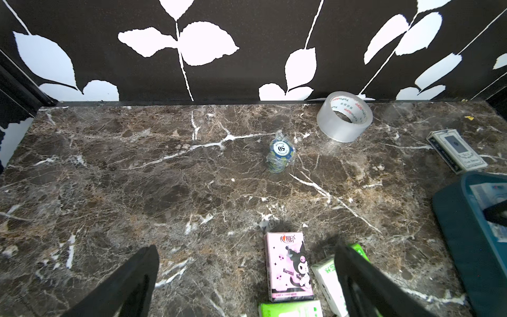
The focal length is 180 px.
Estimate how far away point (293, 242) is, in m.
0.243
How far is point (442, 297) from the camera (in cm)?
25.5
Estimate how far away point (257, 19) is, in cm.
30.2
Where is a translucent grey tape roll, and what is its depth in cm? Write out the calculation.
Position in the image: (344, 102)
Edges: (328, 136), (359, 97)
Apparent span = √((359 - 328)² + (136 - 97)²) = 50 px
Physical span ≈ 10.8 cm
Distance from the camera = focal length · physical span / apparent span = 180 · 10.8 / 50 = 38.9 cm
